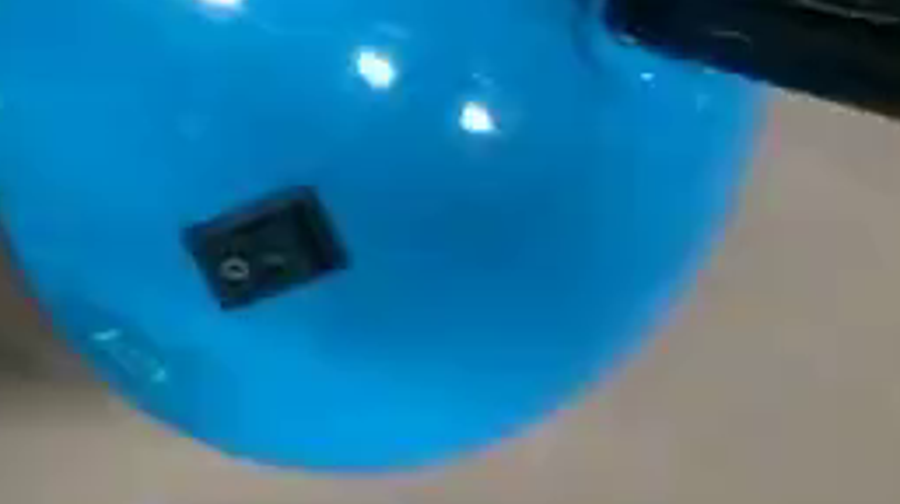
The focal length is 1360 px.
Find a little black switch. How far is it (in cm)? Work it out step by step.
Position in the image: (267, 250)
Endpoints: (205, 272), (332, 222)
Apparent span = sqrt((332 - 205)^2 + (272 - 222)^2) = 136 px
Actual span: about 2.0 cm
Depth = focal length * actual span / apparent span = 1360 * 2.0 / 136 = 20.0 cm
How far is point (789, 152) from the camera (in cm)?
26.5
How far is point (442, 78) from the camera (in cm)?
22.7
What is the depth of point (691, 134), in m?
0.241
